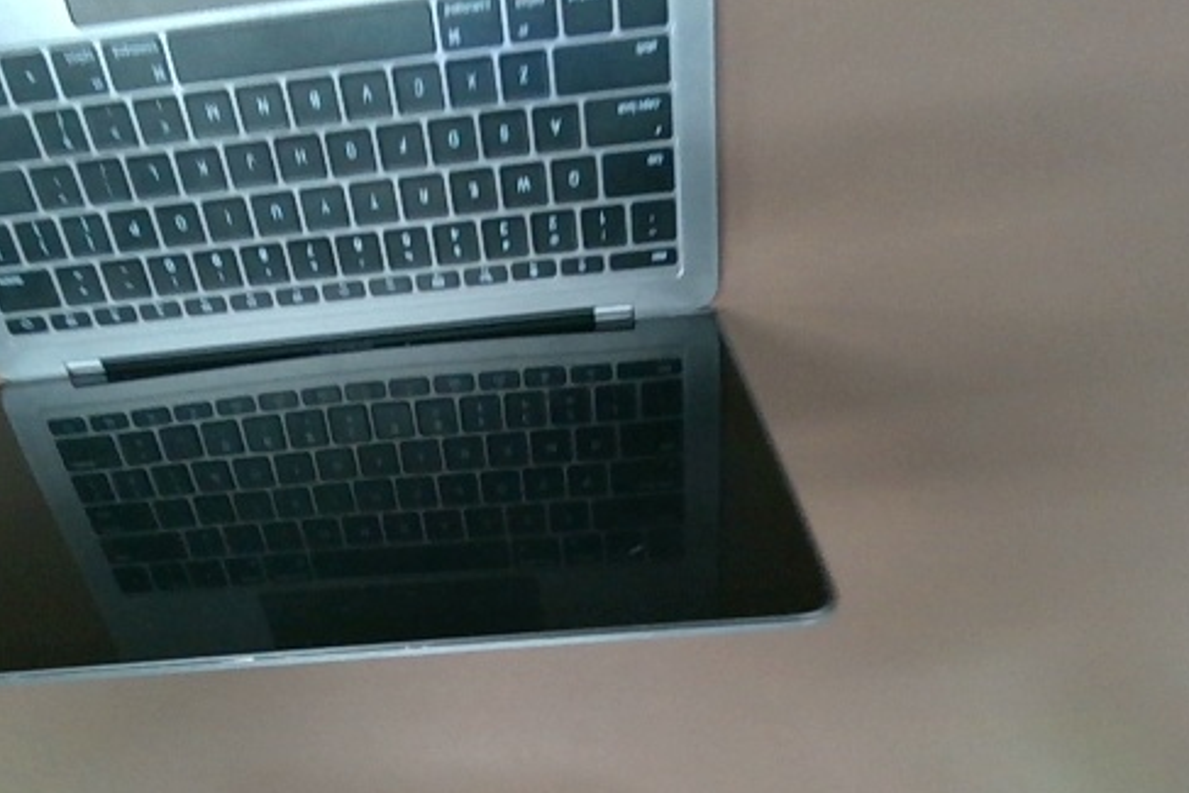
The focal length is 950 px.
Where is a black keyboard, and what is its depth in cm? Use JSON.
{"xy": [467, 140], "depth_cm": 34.1}
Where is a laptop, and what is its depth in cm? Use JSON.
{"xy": [325, 242], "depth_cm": 36.2}
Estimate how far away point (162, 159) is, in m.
0.346
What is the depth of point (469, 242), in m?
0.361
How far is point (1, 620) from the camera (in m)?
0.248
